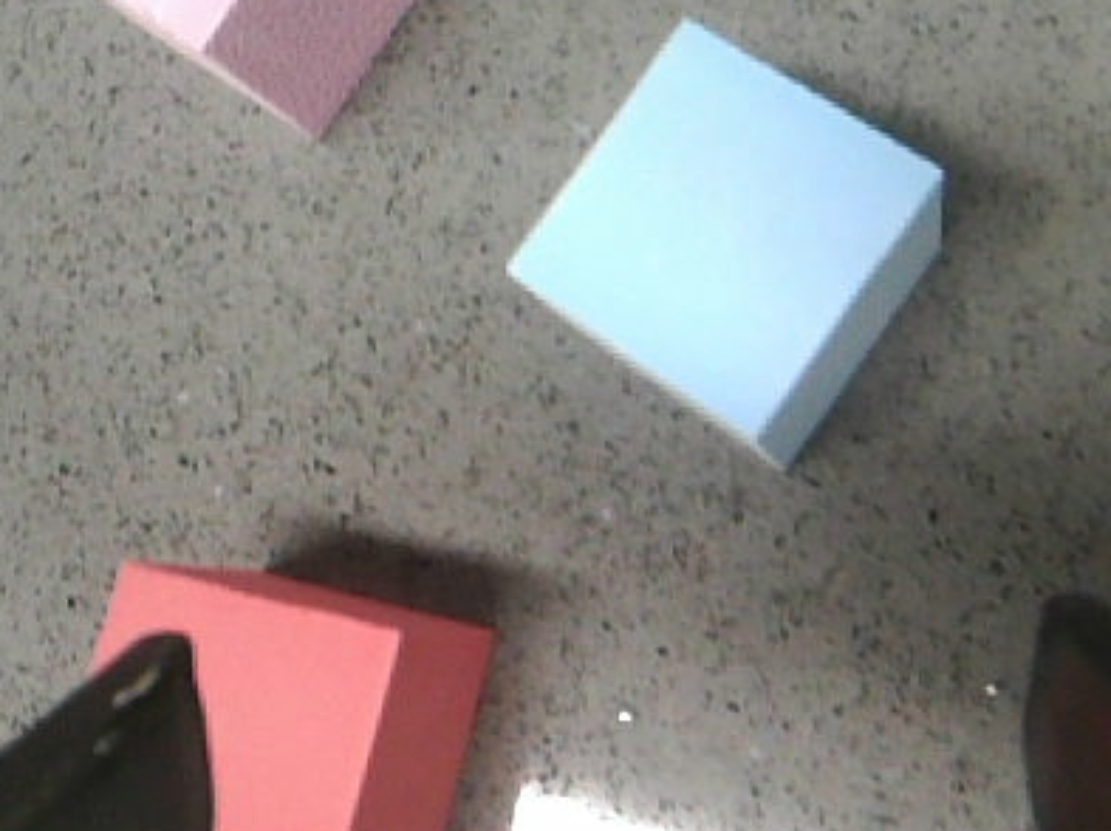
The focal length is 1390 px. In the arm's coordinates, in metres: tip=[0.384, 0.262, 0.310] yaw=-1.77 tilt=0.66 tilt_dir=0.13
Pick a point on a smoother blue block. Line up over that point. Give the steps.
Smoother blue block: at (742, 233)
Going straight down, the gripper lands at: (858, 709)
Offset right in the image ≈ -0.010 m
Offset up in the image ≈ 0.086 m
Image right, in the arm's axes = (cos(yaw), sin(yaw)) = (cos(-1.77), sin(-1.77)) = (-0.198, -0.980)
Image up, in the arm's axes = (-sin(yaw), cos(yaw)) = (0.980, -0.198)
Move = offset right · image right + offset up · image up = -0.010 · (-0.198, -0.980) + 0.086 · (0.980, -0.198) = (0.086, -0.007) m
Goal = tip + move = (0.384, 0.262) + (0.086, -0.007) = (0.470, 0.255) m
Length of the move = √(0.086² + (-0.007)²) = 0.086 m
Lined up before moving (within 0.02 m)? 0.086 ≥ 0.02, so no
